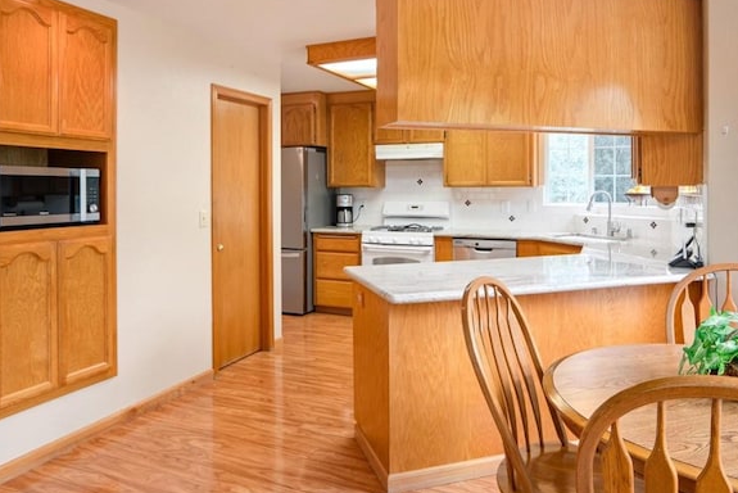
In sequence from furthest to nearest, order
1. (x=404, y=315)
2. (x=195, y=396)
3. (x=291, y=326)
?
(x=291, y=326) > (x=195, y=396) > (x=404, y=315)

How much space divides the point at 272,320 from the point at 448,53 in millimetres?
2812

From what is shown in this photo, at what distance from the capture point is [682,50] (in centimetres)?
299

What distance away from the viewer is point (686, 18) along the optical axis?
298cm

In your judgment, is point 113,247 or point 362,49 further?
point 362,49

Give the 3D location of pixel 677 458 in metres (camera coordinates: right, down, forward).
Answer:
(0.60, 0.42, 1.08)

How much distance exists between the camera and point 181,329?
359cm

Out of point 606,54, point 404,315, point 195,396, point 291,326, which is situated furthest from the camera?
point 291,326

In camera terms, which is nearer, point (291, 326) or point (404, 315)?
point (404, 315)

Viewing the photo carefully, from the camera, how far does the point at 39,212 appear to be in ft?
8.53

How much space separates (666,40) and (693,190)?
856 mm

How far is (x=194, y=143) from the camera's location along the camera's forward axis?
3.67 meters

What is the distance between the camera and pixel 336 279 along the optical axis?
5836 mm

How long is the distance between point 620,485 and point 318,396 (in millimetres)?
2756

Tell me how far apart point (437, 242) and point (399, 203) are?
99 cm

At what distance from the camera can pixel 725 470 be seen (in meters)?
1.04

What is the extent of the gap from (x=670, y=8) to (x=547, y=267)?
1.56 m

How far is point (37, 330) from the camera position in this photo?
8.60 feet

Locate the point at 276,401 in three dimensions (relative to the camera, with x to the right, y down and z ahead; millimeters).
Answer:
(-581, 971, 3454)

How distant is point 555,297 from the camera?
2626mm

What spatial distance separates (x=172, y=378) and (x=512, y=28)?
2.87m

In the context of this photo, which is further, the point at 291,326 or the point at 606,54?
the point at 291,326

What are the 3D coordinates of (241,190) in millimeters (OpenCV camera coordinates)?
(-995, -437, 4280)
